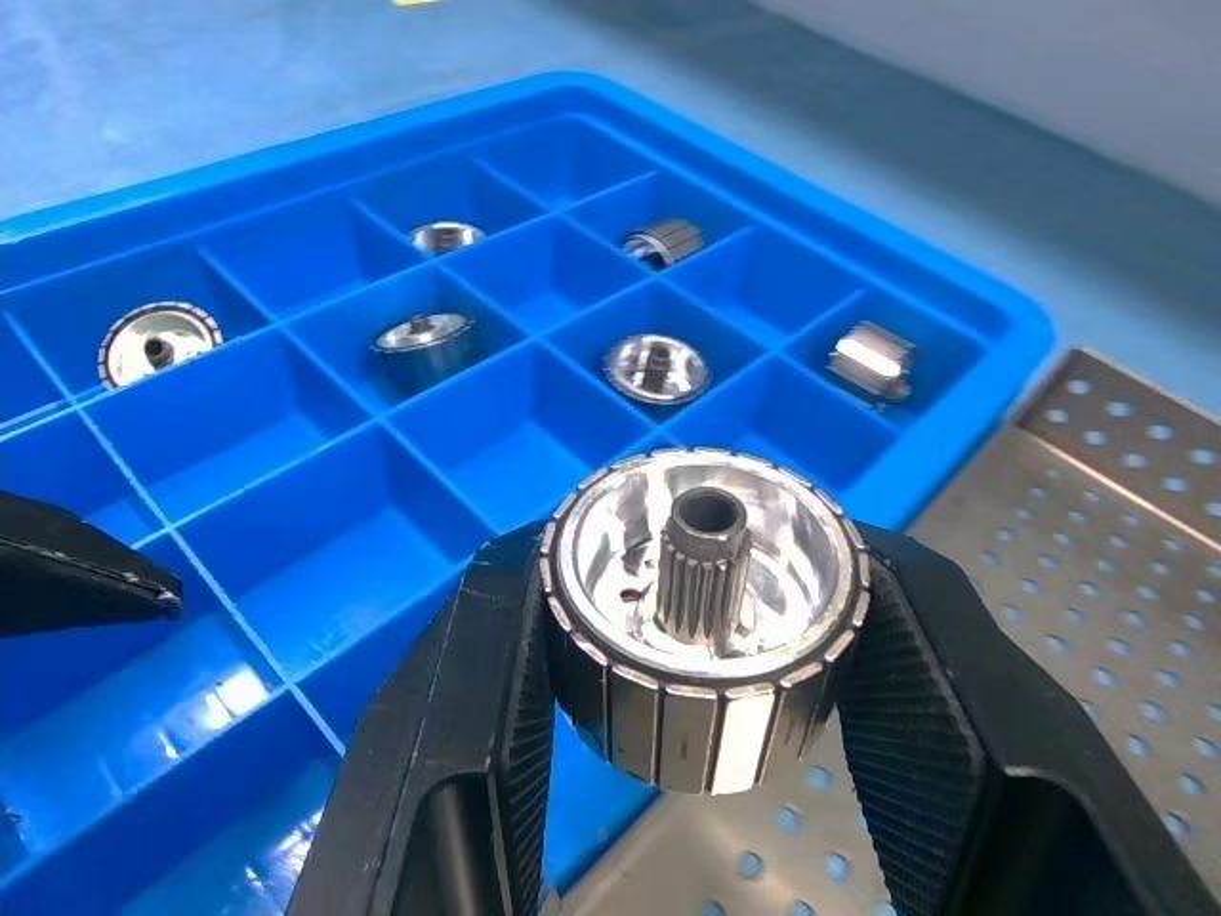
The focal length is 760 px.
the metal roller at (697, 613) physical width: 3 cm.
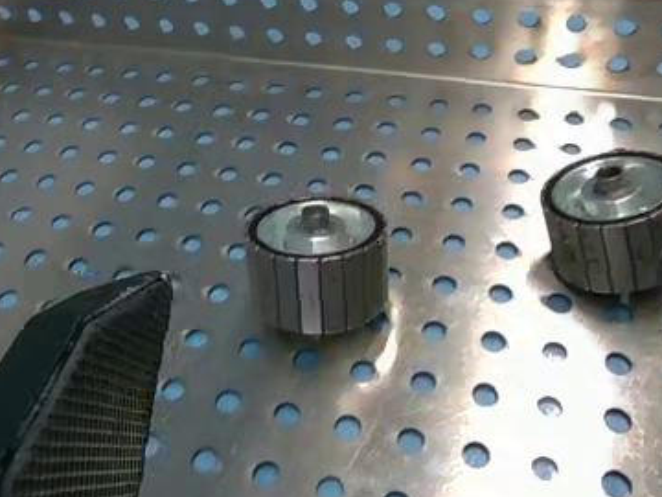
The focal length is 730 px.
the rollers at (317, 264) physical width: 4 cm.
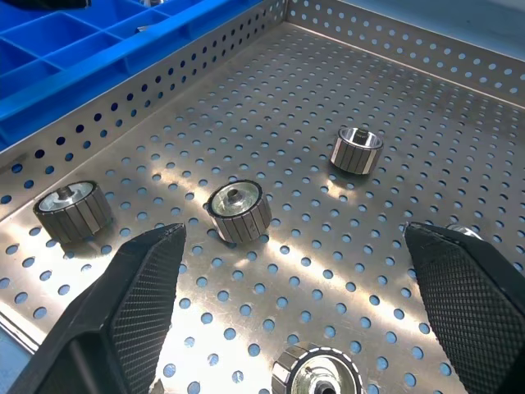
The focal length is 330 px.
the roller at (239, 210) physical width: 4 cm.
